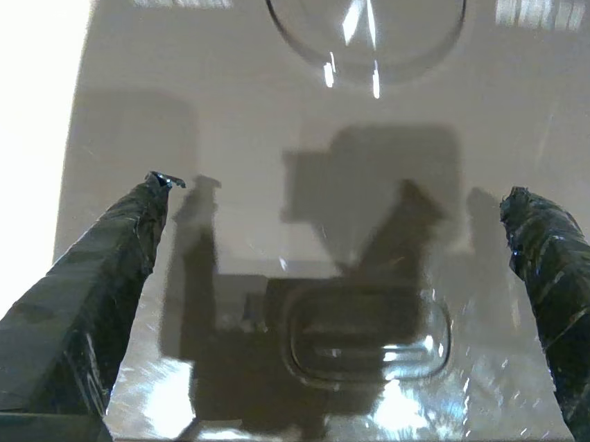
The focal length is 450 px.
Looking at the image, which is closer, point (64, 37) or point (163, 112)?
point (163, 112)

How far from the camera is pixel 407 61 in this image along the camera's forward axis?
0.197 metres

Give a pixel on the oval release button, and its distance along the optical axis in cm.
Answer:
(367, 341), 17.2 cm

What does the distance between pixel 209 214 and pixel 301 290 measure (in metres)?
0.047

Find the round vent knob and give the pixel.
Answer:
(365, 19)

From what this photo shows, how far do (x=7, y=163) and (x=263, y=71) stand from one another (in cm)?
27.3

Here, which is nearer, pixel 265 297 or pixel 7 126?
pixel 265 297

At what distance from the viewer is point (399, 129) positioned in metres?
0.193

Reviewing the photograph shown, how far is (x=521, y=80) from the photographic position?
0.656 feet

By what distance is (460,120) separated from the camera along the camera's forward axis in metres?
0.195

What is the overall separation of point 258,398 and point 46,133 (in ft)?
1.013

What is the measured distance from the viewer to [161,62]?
193mm

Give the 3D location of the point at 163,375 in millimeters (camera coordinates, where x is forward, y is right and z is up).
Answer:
(164, -48, -56)

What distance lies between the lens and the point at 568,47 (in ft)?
0.667

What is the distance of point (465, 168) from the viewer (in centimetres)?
19.0

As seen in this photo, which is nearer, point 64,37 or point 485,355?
point 485,355

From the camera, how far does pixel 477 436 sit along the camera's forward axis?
16.6 cm

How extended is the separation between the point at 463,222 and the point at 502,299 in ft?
0.111

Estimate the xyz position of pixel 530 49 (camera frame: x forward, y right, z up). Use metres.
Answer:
(0.203, 0.104, 0.075)
